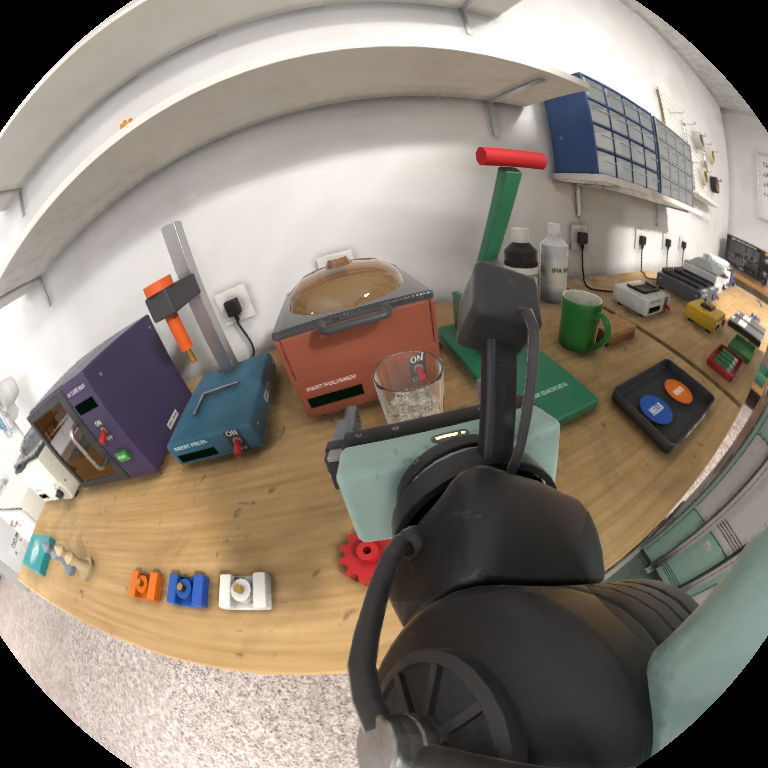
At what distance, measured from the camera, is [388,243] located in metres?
0.585

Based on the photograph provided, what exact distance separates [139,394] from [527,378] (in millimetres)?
552

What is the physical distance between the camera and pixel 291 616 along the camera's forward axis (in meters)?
0.185

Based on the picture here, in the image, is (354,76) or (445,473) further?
(354,76)

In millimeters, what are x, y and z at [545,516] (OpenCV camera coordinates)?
(45, 37, 62)

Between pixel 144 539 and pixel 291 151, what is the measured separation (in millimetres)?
757

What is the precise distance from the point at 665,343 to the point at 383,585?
0.707 metres

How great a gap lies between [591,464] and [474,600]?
31.2cm

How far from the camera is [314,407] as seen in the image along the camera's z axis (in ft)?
1.269

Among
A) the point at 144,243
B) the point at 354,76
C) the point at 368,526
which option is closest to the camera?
the point at 368,526

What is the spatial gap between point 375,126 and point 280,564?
77.5 cm

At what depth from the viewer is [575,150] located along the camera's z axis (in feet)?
1.334

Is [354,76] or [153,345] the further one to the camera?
[153,345]

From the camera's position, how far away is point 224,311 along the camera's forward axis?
1.879 ft

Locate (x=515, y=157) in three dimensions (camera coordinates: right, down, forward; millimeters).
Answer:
(146, -252, 210)

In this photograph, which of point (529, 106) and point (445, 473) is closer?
point (445, 473)

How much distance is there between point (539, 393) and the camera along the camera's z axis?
0.334 metres

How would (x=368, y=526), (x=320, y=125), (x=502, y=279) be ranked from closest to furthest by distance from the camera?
(x=502, y=279), (x=368, y=526), (x=320, y=125)

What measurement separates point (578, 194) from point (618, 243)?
0.314m

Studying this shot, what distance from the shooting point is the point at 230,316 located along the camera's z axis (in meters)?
0.562

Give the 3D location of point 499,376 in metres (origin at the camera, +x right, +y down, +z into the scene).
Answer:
(0.038, -0.002, 0.085)

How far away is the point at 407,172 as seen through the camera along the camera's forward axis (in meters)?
0.494

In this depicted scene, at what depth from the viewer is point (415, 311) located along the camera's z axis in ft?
1.113
